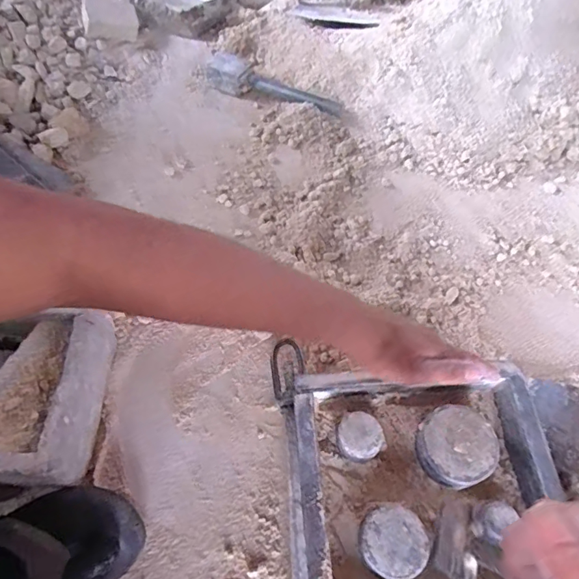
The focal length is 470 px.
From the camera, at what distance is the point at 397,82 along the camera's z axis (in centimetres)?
76.1

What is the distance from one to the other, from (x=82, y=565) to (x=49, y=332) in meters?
0.249

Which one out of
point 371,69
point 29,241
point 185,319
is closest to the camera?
point 29,241

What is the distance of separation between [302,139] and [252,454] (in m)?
0.508

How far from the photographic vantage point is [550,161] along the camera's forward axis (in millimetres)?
780

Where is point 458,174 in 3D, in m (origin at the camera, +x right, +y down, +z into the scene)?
(0.278, -0.189, 0.773)

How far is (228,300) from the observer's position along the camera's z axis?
31.9cm

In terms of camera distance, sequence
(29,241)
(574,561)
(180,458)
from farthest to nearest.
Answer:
1. (180,458)
2. (29,241)
3. (574,561)

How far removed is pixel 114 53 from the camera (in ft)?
2.858

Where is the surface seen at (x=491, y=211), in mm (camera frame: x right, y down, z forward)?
(320, -123, 745)

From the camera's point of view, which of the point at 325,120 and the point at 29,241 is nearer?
the point at 29,241

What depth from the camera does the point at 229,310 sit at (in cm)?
32.7

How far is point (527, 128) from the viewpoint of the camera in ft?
2.498

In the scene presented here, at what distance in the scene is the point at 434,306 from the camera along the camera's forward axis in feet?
2.124

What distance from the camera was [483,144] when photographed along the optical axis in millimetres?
763

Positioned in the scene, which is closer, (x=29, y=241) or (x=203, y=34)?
(x=29, y=241)

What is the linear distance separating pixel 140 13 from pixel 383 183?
0.590m

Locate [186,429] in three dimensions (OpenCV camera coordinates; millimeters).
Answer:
(-126, 171, 574)

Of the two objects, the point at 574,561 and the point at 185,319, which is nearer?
the point at 574,561

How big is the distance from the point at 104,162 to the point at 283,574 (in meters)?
0.663

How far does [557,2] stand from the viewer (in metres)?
0.722

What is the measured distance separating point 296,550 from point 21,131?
73.8 cm

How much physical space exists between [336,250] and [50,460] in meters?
0.442
